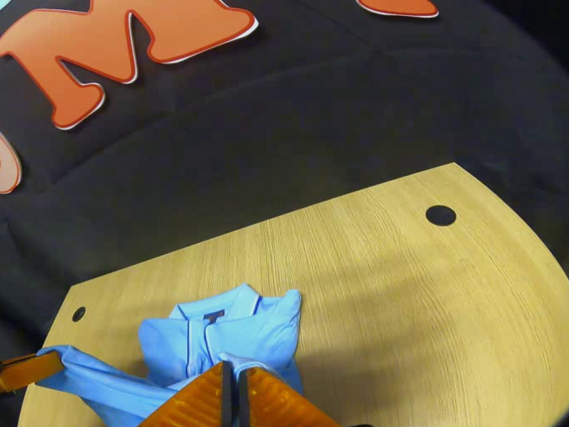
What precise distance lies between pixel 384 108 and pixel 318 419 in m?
0.42

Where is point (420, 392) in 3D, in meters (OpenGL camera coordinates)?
(0.151, -0.187, -0.186)

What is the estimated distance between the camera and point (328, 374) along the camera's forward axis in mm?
241

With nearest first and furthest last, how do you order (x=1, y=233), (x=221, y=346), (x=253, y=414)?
1. (x=253, y=414)
2. (x=221, y=346)
3. (x=1, y=233)

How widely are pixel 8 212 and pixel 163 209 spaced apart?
43.2 cm

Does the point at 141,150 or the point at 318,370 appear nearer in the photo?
the point at 318,370

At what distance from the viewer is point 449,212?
0.39 meters

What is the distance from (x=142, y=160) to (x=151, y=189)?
0.07 metres

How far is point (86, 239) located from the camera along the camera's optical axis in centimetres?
49.0

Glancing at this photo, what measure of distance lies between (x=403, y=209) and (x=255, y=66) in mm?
331

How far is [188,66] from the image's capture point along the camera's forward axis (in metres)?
0.29

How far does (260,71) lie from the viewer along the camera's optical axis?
31.5cm

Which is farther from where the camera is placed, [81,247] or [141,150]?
[81,247]

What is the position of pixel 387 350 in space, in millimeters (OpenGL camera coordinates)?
(122, -159, -245)

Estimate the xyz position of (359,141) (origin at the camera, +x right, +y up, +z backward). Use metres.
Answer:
(0.126, 0.134, -0.419)

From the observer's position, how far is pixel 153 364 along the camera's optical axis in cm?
29.4

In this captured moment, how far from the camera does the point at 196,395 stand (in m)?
0.09

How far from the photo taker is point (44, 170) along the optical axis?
1.158 feet

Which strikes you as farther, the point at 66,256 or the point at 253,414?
the point at 66,256

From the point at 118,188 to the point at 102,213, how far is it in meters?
0.09

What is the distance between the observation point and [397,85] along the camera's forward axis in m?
0.34

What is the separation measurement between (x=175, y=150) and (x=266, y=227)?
231 millimetres

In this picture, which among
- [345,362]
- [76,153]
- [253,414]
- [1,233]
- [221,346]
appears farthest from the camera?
[1,233]
